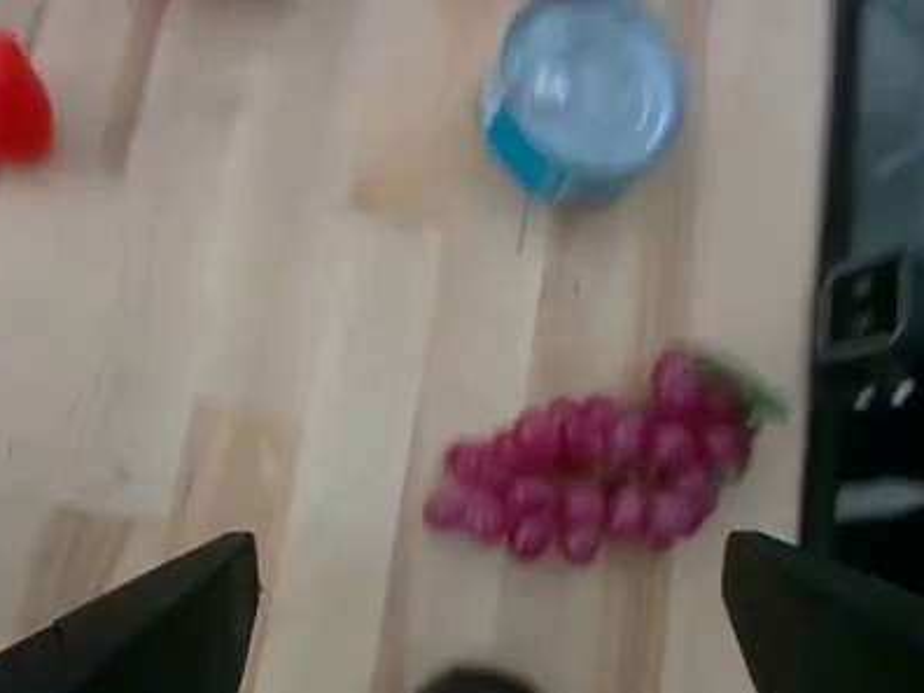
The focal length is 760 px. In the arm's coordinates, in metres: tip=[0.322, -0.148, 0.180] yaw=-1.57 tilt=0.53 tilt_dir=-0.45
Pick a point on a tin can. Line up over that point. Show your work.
Tin can: pixel (579, 92)
Where the gripper would land: (334, 535)
Error right in the image ~ 0.096 m
Error up in the image ~ 0.183 m
Image right, in the arm's axes = (cos(yaw), sin(yaw)) = (cos(-1.57), sin(-1.57)) = (0.001, -1.000)
Image up, in the arm's axes = (-sin(yaw), cos(yaw)) = (1.000, 0.001)
Move = error right * image right + error up * image up = 0.096 * (0.001, -1.000) + 0.183 * (1.000, 0.001) = (0.183, -0.096) m
Goal = tip + move = (0.322, -0.148) + (0.183, -0.096) = (0.505, -0.244) m
Distance to move = sqrt(0.183**2 + (-0.096)**2) = 0.207 m
Already lined up (within 0.02 m)? 0.207 >= 0.02, so no
